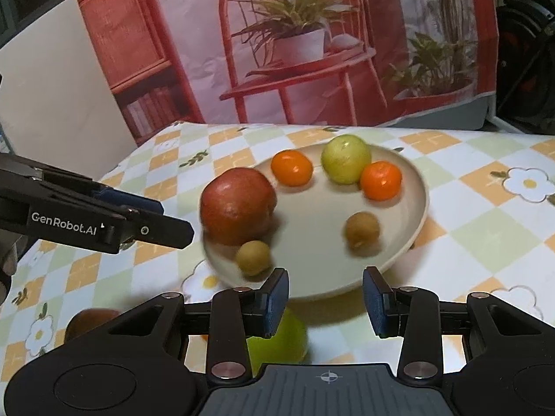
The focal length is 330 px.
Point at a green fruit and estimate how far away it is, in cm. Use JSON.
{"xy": [345, 155], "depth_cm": 29.9}
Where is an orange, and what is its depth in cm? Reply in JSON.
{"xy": [380, 181], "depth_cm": 28.0}
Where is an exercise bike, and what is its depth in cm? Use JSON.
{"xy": [538, 77], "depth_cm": 95.0}
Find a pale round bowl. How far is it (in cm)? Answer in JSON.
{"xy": [304, 239], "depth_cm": 27.5}
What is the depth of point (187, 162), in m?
0.458
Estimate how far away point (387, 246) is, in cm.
24.5
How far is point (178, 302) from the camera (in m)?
0.084
